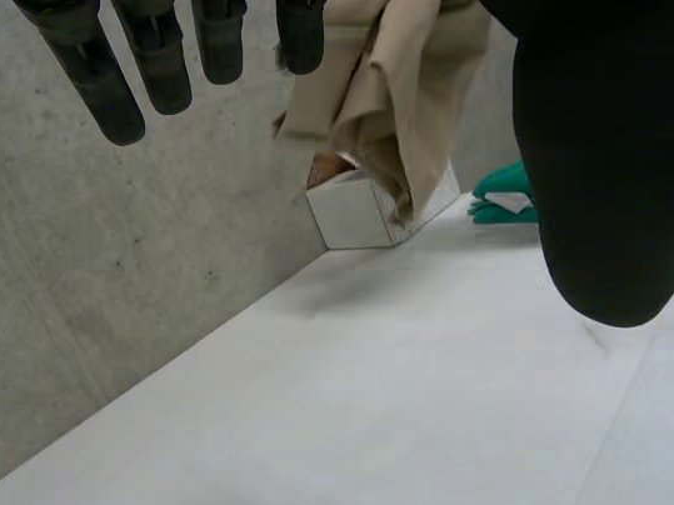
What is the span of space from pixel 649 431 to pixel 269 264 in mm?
589

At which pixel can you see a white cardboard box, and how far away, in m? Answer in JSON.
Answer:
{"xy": [355, 215], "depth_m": 0.784}

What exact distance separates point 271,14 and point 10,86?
16.92 inches

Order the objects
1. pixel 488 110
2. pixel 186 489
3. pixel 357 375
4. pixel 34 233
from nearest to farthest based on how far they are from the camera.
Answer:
pixel 186 489 < pixel 357 375 < pixel 34 233 < pixel 488 110

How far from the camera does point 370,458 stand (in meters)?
0.349

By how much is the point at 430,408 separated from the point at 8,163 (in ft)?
1.744

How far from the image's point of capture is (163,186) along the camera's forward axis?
0.675m

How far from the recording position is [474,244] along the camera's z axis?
64.1 cm

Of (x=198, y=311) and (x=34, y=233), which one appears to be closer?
(x=34, y=233)

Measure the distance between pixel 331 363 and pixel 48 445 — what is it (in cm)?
36.5

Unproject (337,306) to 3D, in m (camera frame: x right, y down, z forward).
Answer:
(0.000, 0.069, 0.623)

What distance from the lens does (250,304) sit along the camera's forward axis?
0.765 metres

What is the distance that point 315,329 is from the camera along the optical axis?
1.925 feet

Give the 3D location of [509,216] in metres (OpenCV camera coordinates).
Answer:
(0.230, -0.047, 0.663)

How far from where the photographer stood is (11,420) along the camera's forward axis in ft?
1.777

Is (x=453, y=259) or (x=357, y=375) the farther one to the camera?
(x=453, y=259)

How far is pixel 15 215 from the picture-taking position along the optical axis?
0.552 meters

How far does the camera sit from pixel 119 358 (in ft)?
2.056
